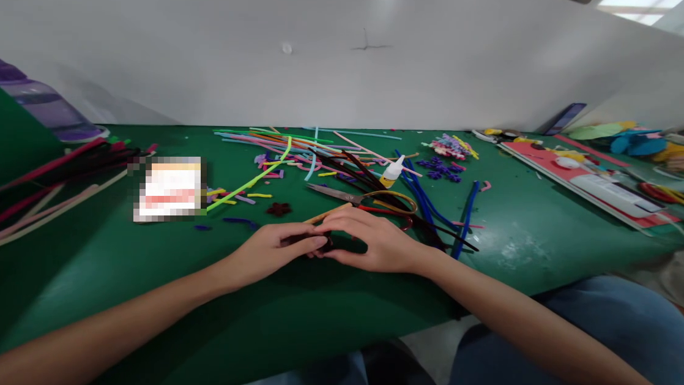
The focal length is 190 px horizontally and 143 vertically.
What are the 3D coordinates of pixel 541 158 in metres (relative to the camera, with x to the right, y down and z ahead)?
(0.623, -0.143, 0.575)

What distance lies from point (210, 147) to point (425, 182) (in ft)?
1.573

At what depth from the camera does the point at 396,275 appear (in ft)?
0.855

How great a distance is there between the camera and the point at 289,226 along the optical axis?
225 mm

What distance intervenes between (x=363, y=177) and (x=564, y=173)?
2.025 ft

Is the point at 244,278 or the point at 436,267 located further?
the point at 436,267

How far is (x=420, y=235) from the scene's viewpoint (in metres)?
0.314

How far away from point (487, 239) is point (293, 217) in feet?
1.089

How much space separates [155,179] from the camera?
0.306 metres

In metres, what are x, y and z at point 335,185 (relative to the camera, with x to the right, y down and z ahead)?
(-0.012, -0.018, 0.363)

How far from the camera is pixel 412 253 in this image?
0.211 meters

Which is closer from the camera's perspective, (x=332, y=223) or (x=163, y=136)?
(x=332, y=223)

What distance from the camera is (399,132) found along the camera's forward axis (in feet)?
1.977

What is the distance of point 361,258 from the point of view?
0.698 feet

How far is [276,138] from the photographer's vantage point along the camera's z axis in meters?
0.445

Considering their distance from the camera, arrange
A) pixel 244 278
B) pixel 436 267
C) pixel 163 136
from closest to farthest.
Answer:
pixel 244 278 → pixel 436 267 → pixel 163 136

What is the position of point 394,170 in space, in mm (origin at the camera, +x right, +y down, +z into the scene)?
(96, -54, 342)

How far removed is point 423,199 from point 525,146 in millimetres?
568

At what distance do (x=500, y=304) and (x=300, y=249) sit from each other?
8.90 inches

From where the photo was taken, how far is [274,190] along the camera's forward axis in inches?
13.38

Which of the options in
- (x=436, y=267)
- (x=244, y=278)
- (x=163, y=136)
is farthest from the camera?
(x=163, y=136)

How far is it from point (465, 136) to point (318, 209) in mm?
653
